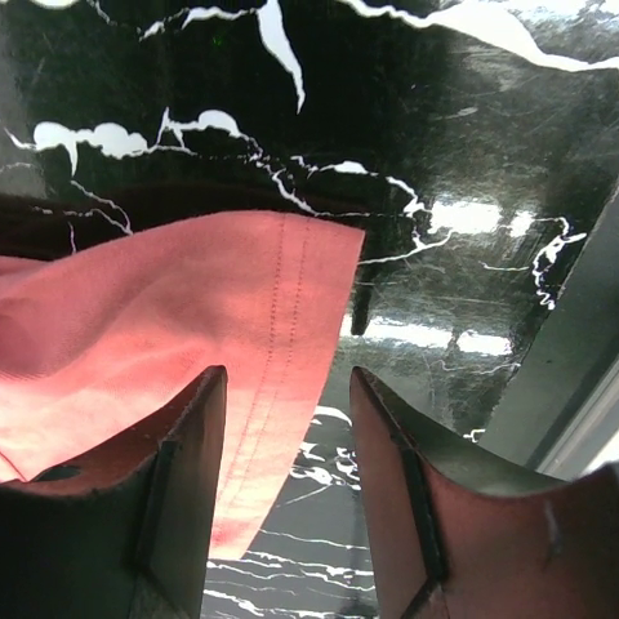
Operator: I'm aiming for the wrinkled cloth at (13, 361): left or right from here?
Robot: left
